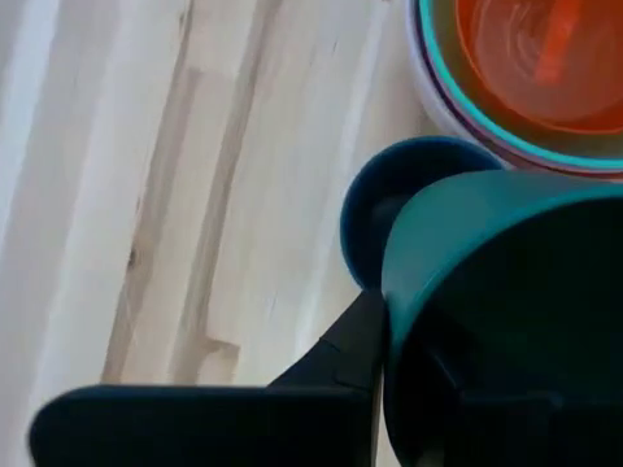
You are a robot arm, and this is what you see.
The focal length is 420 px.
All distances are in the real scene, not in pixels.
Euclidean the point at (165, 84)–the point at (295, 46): 9.1 cm
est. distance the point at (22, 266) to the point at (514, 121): 31.6 cm
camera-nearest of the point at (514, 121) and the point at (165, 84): the point at (514, 121)
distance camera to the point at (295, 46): 28.1 cm
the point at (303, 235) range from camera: 27.9 cm
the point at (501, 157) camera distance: 17.5 cm
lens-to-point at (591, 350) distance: 11.8 cm
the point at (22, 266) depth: 29.8 cm
